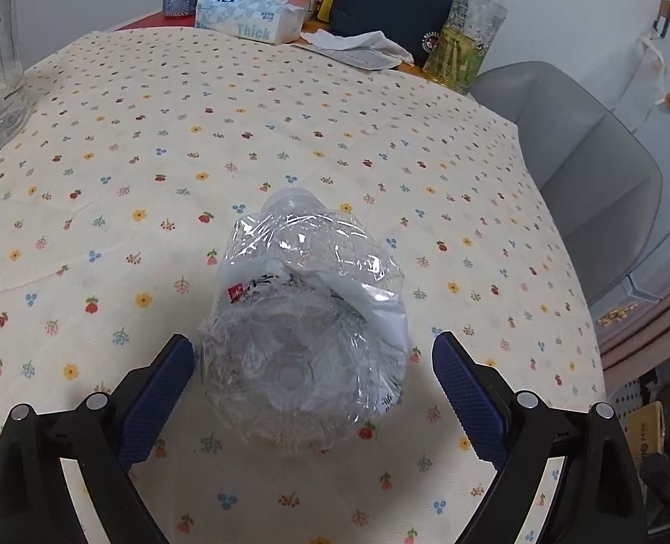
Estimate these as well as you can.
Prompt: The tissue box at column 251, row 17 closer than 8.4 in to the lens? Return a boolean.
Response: false

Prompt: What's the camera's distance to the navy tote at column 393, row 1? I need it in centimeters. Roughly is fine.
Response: I'd estimate 36 cm.

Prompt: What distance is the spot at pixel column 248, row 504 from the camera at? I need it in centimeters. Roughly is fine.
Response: About 9 cm.

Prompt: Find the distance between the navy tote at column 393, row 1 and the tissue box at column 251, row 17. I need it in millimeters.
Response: Roughly 248 mm.

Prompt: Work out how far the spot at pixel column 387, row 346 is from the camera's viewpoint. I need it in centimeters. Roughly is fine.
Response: The depth is 11 cm.

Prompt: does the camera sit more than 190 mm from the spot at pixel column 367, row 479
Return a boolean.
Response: false

